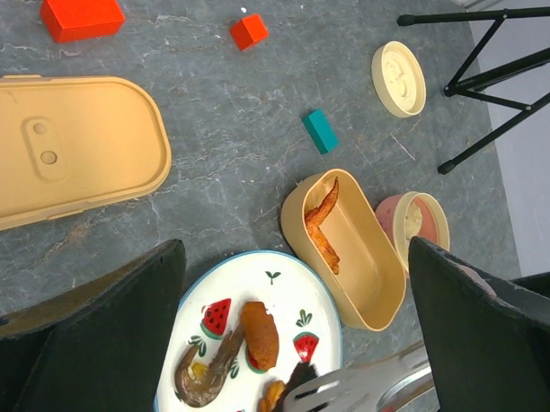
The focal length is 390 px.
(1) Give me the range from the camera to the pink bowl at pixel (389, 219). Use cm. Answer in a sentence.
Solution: The camera's distance to the pink bowl at pixel (389, 219) comes out to 48.8 cm.
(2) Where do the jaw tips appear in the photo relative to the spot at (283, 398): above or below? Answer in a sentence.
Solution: The jaw tips appear above the spot at (283, 398) in the photo.
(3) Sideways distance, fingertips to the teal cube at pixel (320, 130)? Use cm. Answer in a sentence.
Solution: I need to move sideways to line up with the teal cube at pixel (320, 130), and the move is 2.8 cm to the right.
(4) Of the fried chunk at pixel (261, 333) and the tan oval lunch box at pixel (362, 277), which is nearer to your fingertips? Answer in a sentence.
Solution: From the fingertips, the nearer of the fried chunk at pixel (261, 333) and the tan oval lunch box at pixel (362, 277) is the fried chunk.
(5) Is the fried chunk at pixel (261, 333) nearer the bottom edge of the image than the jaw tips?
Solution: Yes.
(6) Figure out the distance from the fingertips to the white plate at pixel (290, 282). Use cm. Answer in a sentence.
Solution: The separation between the fingertips and the white plate at pixel (290, 282) measures 26.2 cm.
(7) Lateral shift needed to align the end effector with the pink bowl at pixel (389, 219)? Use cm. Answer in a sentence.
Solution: The left-right offset of the pink bowl at pixel (389, 219) with respect to the end effector is 11.6 cm to the right.
